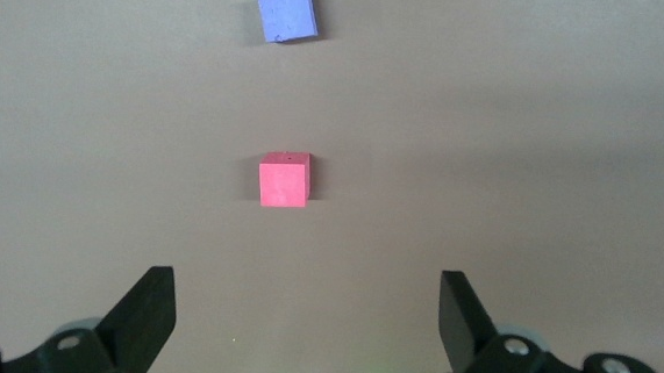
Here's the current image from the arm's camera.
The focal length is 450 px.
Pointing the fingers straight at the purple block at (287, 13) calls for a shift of 4.9 cm to the left and 16.5 cm up.
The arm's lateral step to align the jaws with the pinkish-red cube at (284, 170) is 5.8 cm to the left.
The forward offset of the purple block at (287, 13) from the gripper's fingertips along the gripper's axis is 40.1 cm.
